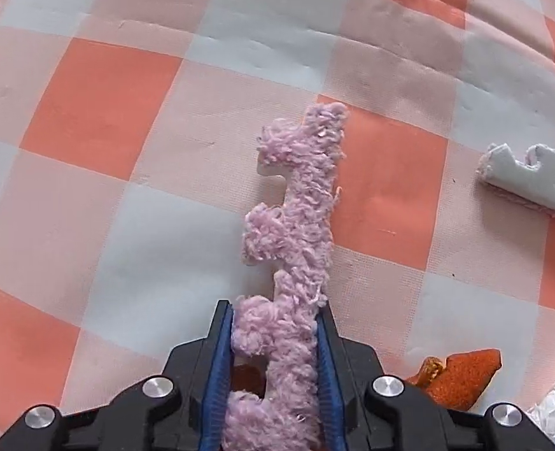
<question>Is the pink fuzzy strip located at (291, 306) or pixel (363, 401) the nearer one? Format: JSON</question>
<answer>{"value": "pixel (363, 401)"}</answer>
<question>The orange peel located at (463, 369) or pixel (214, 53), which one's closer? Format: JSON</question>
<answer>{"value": "orange peel located at (463, 369)"}</answer>
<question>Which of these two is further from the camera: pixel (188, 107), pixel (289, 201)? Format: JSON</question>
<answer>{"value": "pixel (188, 107)"}</answer>
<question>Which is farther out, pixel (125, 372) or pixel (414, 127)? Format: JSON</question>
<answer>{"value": "pixel (414, 127)"}</answer>
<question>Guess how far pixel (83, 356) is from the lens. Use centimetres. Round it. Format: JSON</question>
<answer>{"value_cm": 12}</answer>
